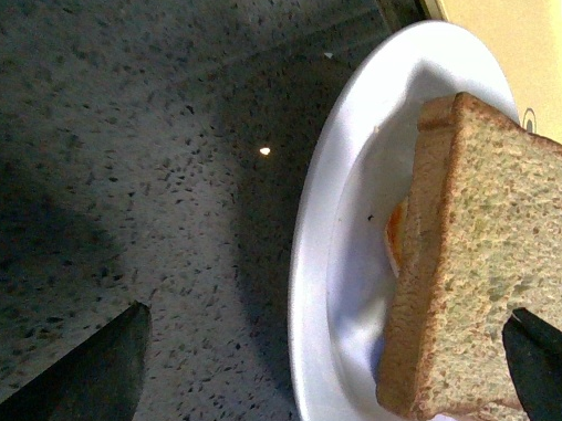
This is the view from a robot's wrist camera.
### which one closer to camera, point <103, 0> or point <393, 200>?
Point <103, 0>

### Would you say point <80, 243> or point <413, 267> is farther from the camera?
Point <413, 267>

### What's the spatial distance between point <413, 267> and point <229, 377>? Write numbers in words.
Seventy-five millimetres

### Camera distance of point <273, 383>? Write numbers in words.
One hundred fifty-eight millimetres

### Along the viewing direction, how far away is point <229, 377>? Write numbers in words.
One hundred forty-four millimetres

